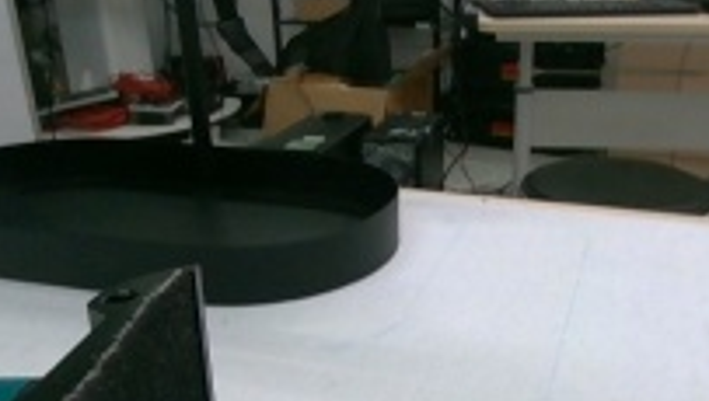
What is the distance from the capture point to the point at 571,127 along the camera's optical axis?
1882mm

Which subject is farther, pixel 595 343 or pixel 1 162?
pixel 1 162

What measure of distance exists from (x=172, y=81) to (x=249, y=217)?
2.85m

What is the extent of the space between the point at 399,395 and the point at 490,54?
2.73 metres

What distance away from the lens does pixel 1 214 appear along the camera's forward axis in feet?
1.60

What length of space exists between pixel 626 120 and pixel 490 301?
1.66 metres

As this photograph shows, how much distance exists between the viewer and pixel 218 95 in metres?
3.35

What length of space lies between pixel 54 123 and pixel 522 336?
2.86 m

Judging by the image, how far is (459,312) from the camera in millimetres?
343

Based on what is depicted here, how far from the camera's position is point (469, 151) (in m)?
2.98

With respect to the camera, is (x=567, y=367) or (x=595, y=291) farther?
(x=595, y=291)

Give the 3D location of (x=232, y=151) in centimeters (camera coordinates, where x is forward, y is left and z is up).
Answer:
(50.3, 7.7, 3.0)

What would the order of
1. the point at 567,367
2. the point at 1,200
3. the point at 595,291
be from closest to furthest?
the point at 567,367
the point at 595,291
the point at 1,200

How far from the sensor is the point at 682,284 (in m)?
0.36

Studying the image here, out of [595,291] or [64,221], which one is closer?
[595,291]

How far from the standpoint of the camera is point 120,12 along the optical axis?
308.8 centimetres

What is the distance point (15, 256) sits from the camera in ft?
1.27

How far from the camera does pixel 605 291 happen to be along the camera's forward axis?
13.88 inches

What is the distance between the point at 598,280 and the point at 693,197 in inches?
34.99

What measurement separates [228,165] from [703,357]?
320 mm

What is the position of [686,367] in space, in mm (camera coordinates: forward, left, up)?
(284, -131, -66)

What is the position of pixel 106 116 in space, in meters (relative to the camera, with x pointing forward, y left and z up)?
(2.991, 0.917, 0.305)

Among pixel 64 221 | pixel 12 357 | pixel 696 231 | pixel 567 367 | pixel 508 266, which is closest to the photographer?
pixel 567 367
